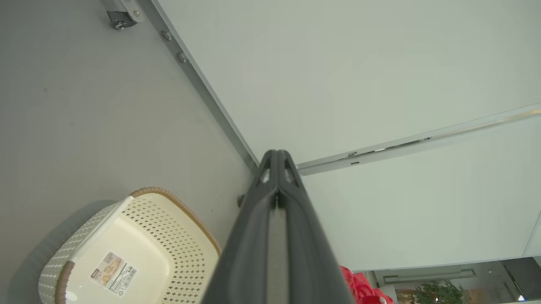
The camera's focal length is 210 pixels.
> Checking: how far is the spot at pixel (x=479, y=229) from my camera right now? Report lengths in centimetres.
It's about 102.0 cm away.
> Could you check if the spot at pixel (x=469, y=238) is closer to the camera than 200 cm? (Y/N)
Y
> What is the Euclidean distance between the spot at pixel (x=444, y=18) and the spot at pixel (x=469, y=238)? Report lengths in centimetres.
The distance is about 117.4 cm.
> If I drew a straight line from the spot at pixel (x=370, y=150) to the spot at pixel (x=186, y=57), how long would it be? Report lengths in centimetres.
Looks like 80.5 cm.
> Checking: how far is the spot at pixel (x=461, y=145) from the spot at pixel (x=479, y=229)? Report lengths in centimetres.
Around 62.2 cm.
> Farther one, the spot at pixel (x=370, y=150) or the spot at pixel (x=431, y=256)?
The farther one is the spot at pixel (x=431, y=256).
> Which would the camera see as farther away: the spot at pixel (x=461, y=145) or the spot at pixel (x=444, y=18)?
The farther one is the spot at pixel (x=461, y=145).
